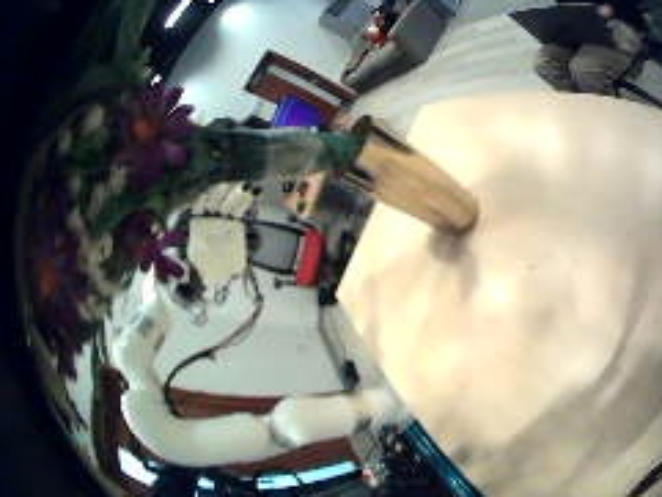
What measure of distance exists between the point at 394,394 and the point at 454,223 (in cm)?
43.7

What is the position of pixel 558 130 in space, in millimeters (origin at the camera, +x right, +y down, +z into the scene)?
(400, -223, 185)

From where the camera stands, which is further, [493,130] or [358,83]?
[358,83]

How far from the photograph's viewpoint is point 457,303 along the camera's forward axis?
0.344m

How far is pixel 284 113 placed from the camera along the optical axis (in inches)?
62.50

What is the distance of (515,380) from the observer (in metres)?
0.205

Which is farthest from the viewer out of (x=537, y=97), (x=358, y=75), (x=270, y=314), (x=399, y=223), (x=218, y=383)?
(x=358, y=75)

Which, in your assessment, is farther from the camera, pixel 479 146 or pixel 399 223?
pixel 399 223

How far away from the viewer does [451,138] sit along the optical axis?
17.19 inches

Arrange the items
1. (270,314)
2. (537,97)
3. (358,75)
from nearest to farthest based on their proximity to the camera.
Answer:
1. (537,97)
2. (270,314)
3. (358,75)

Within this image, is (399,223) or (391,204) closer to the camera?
(391,204)

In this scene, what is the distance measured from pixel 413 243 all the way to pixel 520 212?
268 mm

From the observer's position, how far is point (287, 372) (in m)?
1.766

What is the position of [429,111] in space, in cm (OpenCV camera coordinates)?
(30.2, -45.8, 53.9)

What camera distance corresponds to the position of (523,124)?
256 mm

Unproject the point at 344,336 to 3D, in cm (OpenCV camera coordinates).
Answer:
(10.4, 84.6, 191.4)

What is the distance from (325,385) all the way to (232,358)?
0.869 m

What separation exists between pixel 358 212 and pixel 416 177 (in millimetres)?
2026

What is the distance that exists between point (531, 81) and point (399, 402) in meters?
1.844

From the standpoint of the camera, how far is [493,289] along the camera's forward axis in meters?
0.283

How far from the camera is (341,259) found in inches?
85.61

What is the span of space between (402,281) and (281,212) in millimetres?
2352

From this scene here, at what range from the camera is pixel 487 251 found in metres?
0.307
